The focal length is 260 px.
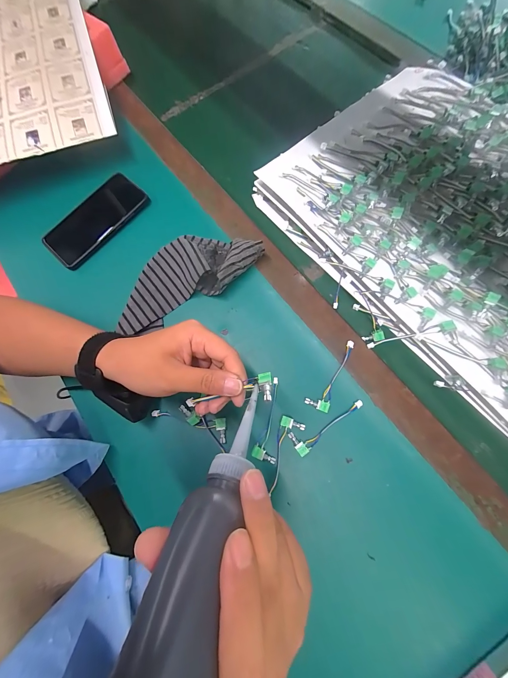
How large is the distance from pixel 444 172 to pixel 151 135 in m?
0.47

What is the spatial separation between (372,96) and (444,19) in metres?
0.35

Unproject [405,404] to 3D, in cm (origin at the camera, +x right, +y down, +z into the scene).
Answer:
(18.0, 7.8, 31.0)

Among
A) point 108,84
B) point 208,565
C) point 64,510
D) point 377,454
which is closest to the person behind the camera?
point 208,565

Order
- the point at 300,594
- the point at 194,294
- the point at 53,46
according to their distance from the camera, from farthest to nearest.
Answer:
1. the point at 53,46
2. the point at 194,294
3. the point at 300,594

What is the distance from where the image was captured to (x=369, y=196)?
1.107 ft

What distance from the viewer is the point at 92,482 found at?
0.34 metres

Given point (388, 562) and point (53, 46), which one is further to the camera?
point (53, 46)

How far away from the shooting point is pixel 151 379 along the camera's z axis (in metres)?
0.23

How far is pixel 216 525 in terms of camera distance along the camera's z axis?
0.14 metres

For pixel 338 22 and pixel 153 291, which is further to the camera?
pixel 338 22

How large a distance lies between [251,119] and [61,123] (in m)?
0.32

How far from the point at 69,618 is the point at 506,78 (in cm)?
88.7

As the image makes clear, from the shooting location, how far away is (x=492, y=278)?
0.31m

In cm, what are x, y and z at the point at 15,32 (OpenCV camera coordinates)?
(-42.0, -53.9, 45.9)

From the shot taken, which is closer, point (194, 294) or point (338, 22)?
point (194, 294)

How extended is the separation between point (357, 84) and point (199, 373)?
61.0 cm

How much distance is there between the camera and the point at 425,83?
0.41m

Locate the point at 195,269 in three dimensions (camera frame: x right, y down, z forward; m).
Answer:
(-0.077, -0.092, 0.344)

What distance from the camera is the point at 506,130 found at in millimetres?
365

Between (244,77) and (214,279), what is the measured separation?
1.460 feet

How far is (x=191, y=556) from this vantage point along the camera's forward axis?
0.14 meters

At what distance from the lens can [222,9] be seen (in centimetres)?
59.9
